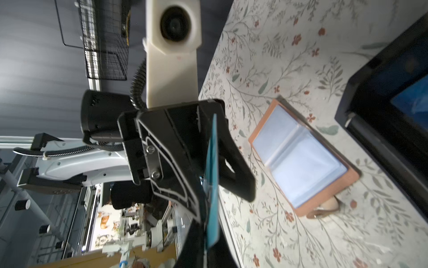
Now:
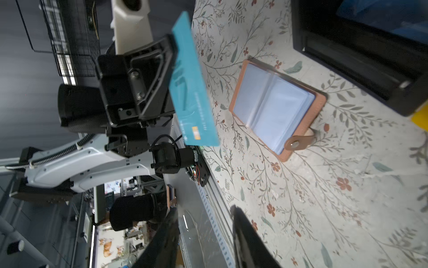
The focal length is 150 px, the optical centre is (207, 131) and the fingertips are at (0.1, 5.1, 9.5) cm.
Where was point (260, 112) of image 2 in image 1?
[283, 159]
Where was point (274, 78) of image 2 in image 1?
[304, 132]
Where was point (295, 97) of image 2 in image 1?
[324, 161]
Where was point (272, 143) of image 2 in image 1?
[291, 194]
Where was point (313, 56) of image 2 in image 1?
[353, 135]
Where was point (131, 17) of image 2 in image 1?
[173, 55]
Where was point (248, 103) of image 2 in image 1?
[271, 143]
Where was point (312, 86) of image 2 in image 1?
[345, 156]
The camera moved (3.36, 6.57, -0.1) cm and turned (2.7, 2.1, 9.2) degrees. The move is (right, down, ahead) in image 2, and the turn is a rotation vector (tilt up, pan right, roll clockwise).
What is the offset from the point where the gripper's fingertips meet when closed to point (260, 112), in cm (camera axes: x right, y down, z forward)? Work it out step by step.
In image 1: (283, 159)
Lens distortion: small, but non-square pixels can throw off triangulation
Depth by eye ≈ 25.7 cm
Right of the camera ≈ 9.2 cm
Down from the camera ≈ -3.0 cm
Offset = (right, down, depth) - fingertips = (9.2, -3.0, 25.7) - (0.1, 5.1, 9.5) = (9.1, -8.1, 16.2) cm
Between the fingers? no
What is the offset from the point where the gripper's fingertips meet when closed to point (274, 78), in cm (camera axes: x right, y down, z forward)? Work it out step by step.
In image 1: (304, 132)
Lens distortion: small, but non-square pixels can throw off triangulation
Depth by eye ≈ 23.5 cm
Right of the camera ≈ 10.5 cm
Down from the camera ≈ -7.7 cm
Offset = (right, down, depth) - fingertips = (10.5, -7.7, 23.5) - (0.1, 5.1, 9.5) = (10.4, -12.8, 14.0) cm
Between the fingers? no
